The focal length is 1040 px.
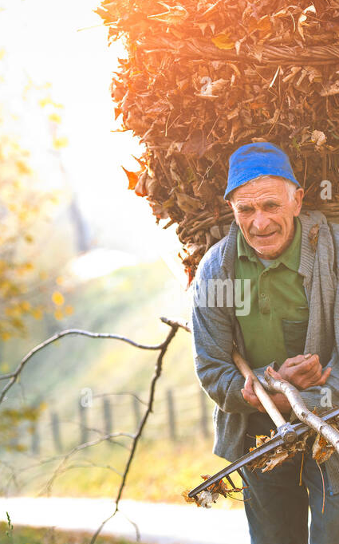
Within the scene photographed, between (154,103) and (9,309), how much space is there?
8702 mm

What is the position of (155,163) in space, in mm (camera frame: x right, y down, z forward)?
(-63, -478, 4654)

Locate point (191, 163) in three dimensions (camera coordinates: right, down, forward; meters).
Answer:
(0.10, -0.47, 4.56)

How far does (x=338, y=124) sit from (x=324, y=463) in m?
1.40

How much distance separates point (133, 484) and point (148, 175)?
19.6 metres

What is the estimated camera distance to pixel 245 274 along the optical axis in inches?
170

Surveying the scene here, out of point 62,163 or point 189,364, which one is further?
point 62,163

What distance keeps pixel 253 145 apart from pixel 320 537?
5.27 feet

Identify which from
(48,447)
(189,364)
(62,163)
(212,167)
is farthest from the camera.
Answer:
(62,163)

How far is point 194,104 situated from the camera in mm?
4446

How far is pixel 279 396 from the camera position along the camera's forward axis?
13.2 ft

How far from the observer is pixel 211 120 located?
4463mm

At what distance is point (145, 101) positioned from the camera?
453cm

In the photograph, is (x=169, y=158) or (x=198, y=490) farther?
(x=169, y=158)

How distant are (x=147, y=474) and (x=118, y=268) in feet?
93.7

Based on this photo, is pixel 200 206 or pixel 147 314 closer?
pixel 200 206

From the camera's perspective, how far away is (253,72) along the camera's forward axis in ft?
14.0

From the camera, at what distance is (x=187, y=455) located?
76.9ft

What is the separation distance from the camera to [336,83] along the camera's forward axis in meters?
4.19

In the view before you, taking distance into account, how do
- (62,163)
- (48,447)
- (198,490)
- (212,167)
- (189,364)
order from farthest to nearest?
1. (62,163)
2. (48,447)
3. (189,364)
4. (212,167)
5. (198,490)

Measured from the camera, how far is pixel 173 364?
3337 cm

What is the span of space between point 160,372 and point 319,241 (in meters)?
1.36

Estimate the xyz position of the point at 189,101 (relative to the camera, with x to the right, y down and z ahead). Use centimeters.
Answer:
(8, -71, 442)
